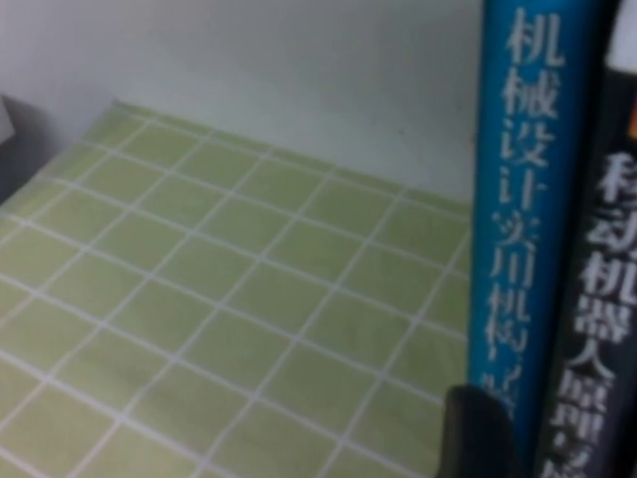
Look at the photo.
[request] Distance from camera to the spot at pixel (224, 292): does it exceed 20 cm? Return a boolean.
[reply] true
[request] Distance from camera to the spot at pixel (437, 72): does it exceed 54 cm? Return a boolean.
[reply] false
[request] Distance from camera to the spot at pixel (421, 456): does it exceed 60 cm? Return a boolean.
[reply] false
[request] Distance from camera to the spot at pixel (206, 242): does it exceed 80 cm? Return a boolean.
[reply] false
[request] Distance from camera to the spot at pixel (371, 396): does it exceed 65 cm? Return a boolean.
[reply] false
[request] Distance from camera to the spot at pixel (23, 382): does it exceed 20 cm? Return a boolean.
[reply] true
